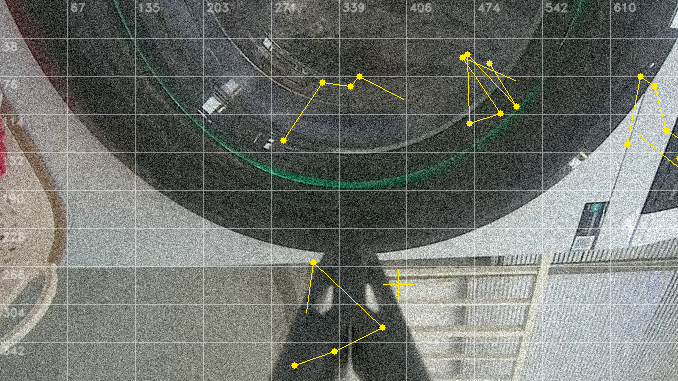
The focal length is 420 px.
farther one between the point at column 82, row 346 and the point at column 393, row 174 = the point at column 82, row 346
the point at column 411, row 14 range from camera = 38.2 centimeters
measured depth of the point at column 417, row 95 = 40.8 centimeters
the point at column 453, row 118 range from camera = 39.7 centimeters
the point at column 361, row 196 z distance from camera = 41.1 centimeters
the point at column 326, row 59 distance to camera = 40.9 centimeters
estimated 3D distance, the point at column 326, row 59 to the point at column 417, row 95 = 9.4 centimeters
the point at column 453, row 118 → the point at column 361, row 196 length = 11.4 centimeters
